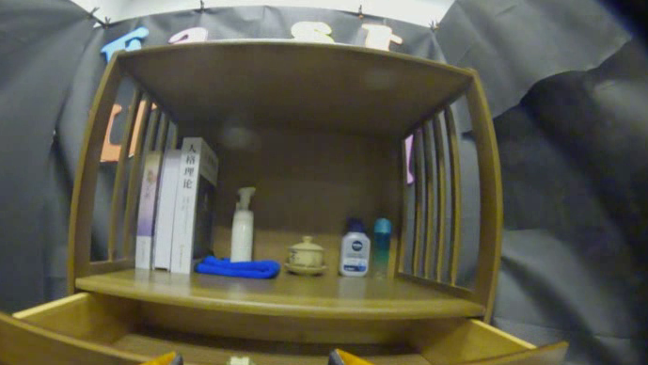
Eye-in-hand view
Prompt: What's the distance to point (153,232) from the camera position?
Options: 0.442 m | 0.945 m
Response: 0.442 m

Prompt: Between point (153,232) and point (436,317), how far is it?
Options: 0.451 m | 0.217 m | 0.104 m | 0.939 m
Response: 0.451 m

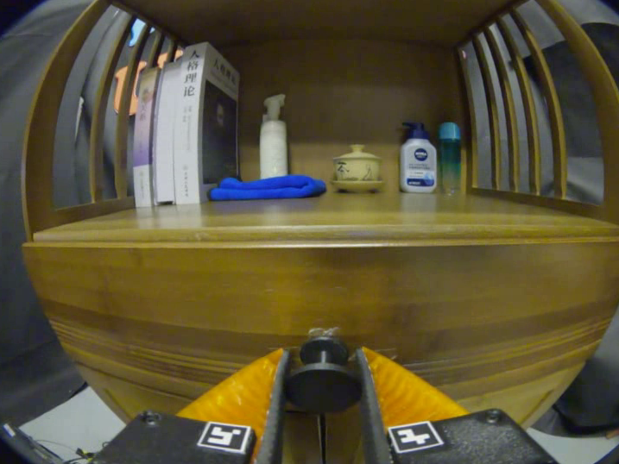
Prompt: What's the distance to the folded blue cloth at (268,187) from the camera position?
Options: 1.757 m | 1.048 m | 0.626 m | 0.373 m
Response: 0.373 m

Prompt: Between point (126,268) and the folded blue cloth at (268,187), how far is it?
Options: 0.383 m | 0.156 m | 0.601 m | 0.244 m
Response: 0.244 m

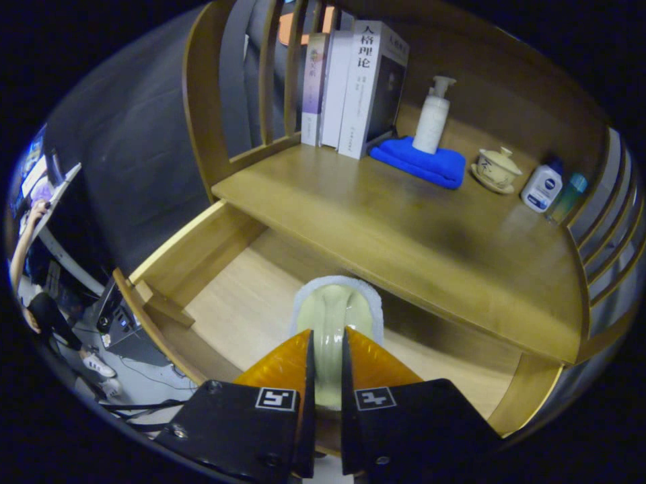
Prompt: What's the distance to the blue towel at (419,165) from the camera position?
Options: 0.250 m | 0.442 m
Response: 0.250 m

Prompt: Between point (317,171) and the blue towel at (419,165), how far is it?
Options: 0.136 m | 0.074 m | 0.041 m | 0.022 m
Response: 0.136 m

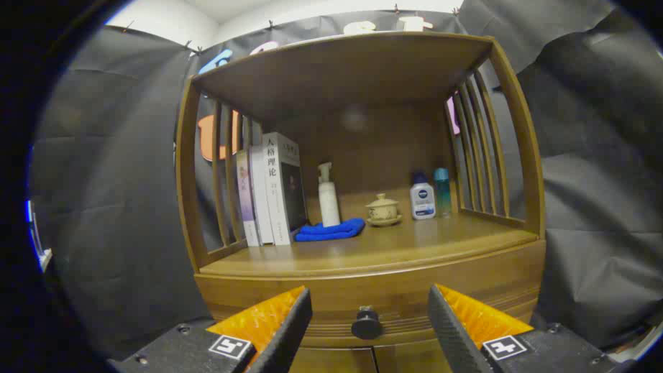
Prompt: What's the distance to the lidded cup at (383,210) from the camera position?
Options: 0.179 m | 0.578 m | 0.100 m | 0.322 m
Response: 0.578 m

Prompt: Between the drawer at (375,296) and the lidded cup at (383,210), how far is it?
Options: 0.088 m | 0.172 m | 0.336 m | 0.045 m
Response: 0.336 m

